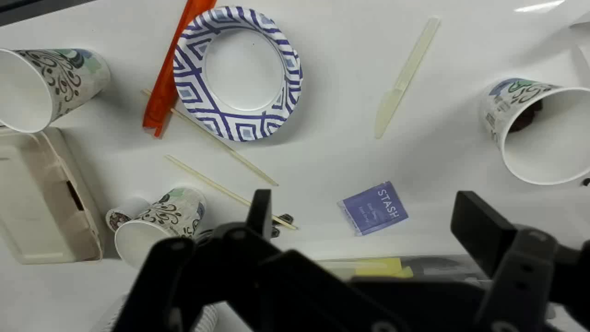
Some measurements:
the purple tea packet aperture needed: 0.075 meters.
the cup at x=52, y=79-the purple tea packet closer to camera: The cup.
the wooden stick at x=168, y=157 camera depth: 0.491 meters.
